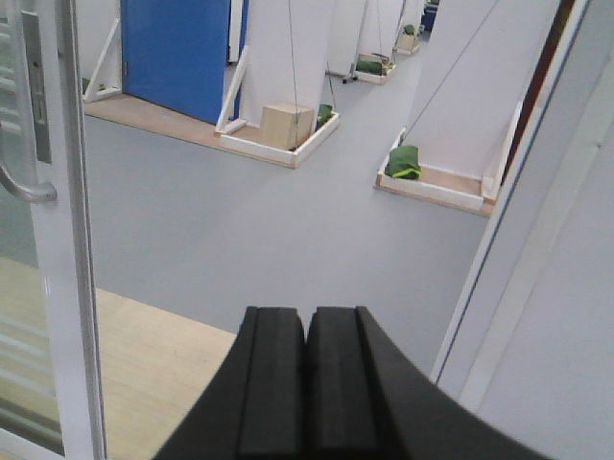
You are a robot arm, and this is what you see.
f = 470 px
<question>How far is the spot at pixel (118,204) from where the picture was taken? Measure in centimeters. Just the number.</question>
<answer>225.2</answer>
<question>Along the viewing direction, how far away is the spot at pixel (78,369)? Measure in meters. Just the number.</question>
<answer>0.893</answer>
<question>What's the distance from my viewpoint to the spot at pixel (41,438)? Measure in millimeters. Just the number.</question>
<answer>1050</answer>
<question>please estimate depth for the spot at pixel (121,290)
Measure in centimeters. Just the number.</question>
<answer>170.7</answer>
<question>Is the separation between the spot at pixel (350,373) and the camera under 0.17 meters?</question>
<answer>Yes.</answer>
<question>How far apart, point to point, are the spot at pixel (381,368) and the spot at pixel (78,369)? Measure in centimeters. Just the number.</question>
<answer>95.6</answer>
